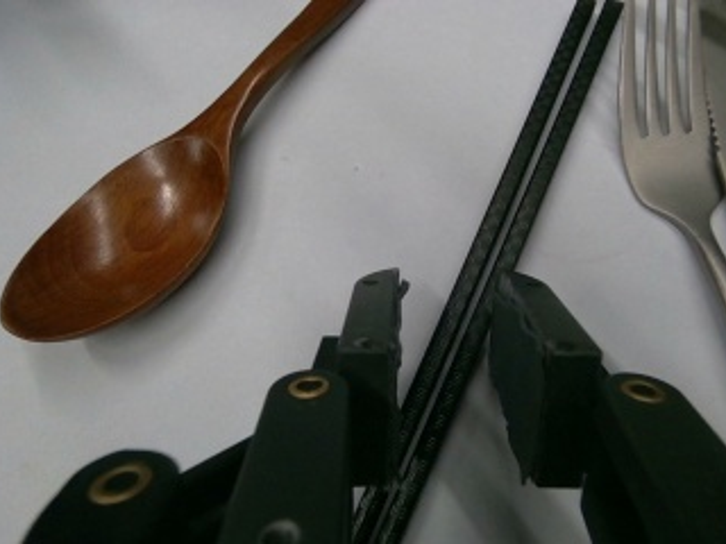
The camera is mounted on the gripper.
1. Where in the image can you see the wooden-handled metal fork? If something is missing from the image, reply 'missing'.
missing
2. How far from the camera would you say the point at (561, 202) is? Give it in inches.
4.9
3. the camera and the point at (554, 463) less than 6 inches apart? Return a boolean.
true
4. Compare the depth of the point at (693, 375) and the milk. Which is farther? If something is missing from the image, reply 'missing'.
missing
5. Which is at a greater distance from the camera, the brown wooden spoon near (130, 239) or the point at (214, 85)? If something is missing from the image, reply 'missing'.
point at (214, 85)
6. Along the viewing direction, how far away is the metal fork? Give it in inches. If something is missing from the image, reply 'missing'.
4.9
